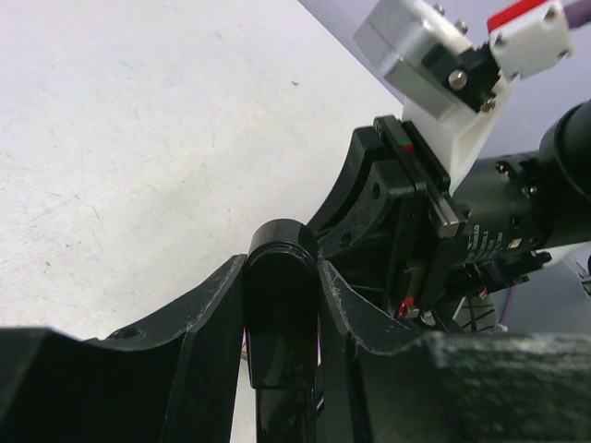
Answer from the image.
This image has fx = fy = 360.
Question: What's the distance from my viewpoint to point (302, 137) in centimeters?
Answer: About 55.4 centimeters

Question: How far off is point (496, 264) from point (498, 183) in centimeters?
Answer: About 28.4 centimeters

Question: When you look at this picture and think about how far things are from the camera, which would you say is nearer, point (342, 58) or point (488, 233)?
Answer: Point (488, 233)

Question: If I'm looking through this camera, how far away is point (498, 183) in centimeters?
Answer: About 18.5 centimeters

